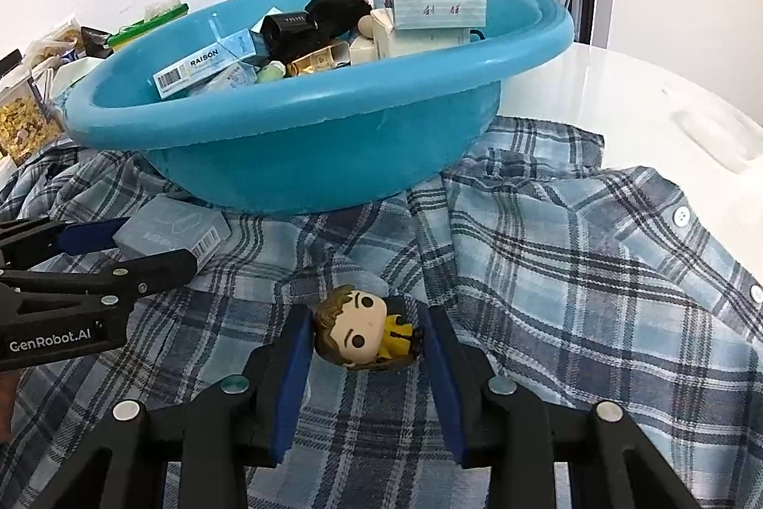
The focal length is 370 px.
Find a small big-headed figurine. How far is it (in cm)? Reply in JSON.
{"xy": [361, 325], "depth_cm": 11.2}
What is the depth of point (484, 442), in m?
0.062
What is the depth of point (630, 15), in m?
0.973
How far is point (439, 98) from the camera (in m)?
0.145
